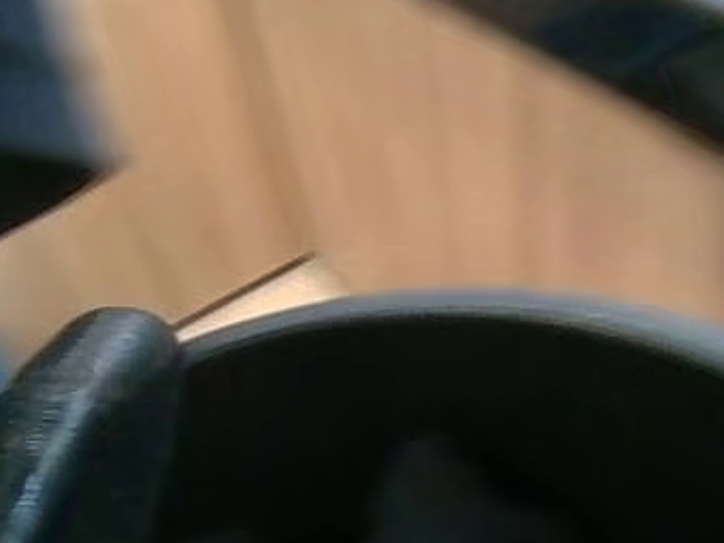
Query: how far away is the spot at (475, 62) from the camera in this shot
Result: 70.6cm
Query: Is it the case that the spot at (301, 237) is closer to the camera than the spot at (50, 360)?
Result: no
Query: Of the spot at (103, 458) and the spot at (294, 26), which lies nearer to the camera?
Result: the spot at (103, 458)
Query: So which is further, the spot at (463, 84) or the spot at (122, 343)?
Result: the spot at (463, 84)
Query: Estimate the true distance between the spot at (301, 237) and the spot at (294, 26).
Result: 32.9cm
Query: Say how far the spot at (122, 343) is from the spot at (475, 62).
Result: 65.5cm
Query: Based on this photo, what's the distance between the spot at (463, 84) and the spot at (50, 360)?
Result: 68.7cm
